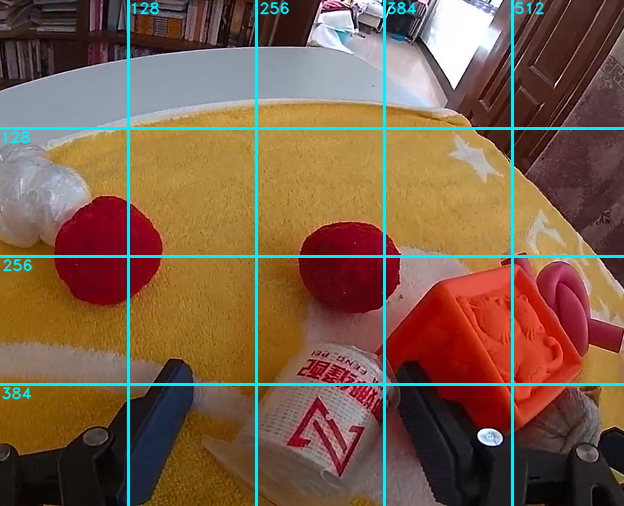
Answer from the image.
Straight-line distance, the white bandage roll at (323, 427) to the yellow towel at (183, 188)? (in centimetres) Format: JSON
{"result_cm": 13.9}
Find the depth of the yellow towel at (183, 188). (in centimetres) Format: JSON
{"result_cm": 17.6}
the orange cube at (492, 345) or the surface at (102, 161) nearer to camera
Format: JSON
{"result": "orange cube at (492, 345)"}
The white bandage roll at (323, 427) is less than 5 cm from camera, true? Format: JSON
{"result": false}
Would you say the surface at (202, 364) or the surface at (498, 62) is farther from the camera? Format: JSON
{"result": "surface at (498, 62)"}
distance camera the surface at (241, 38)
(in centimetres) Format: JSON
{"result_cm": 118.2}
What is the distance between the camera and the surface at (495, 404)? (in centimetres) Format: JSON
{"result_cm": 8.7}
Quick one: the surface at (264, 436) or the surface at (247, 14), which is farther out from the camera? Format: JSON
{"result": "surface at (247, 14)"}
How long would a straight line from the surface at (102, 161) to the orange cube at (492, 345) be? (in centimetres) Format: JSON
{"result_cm": 20.5}
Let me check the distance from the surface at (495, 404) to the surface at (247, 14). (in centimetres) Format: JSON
{"result_cm": 141.1}
